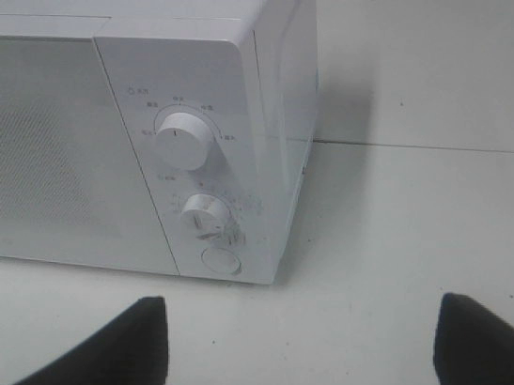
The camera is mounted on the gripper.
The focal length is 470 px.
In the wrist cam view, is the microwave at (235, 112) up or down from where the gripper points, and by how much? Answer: Up 2.1 centimeters.
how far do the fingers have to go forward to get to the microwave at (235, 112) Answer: Roughly 21.1 centimeters.
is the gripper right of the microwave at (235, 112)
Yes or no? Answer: Yes.
